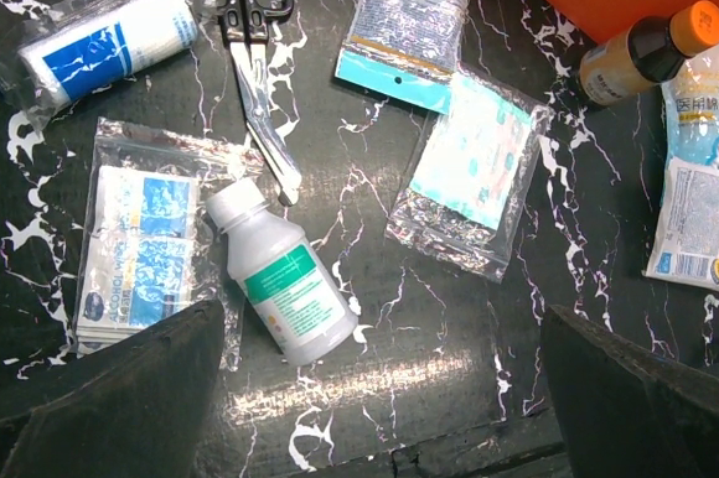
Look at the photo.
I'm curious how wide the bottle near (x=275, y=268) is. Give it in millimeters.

40 mm

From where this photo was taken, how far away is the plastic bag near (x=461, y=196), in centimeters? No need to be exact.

36 cm

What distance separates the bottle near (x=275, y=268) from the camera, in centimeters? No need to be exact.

27 cm

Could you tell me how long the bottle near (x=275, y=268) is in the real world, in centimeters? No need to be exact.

10 cm

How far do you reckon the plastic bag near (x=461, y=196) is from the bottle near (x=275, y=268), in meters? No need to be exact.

0.14 m

